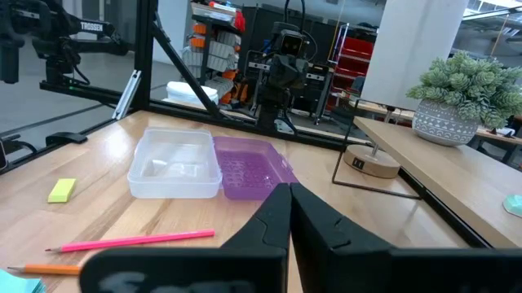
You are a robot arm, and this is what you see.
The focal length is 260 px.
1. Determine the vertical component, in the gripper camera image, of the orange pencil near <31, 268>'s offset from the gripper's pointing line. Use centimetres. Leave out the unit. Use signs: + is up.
-13.2
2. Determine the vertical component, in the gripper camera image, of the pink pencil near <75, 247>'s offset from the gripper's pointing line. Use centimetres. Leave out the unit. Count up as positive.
-13.6
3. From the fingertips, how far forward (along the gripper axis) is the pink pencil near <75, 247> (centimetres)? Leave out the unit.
12.0
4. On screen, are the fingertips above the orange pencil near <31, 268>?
yes
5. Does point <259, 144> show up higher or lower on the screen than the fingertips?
higher
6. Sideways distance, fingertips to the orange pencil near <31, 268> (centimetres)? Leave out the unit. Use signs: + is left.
+22.2
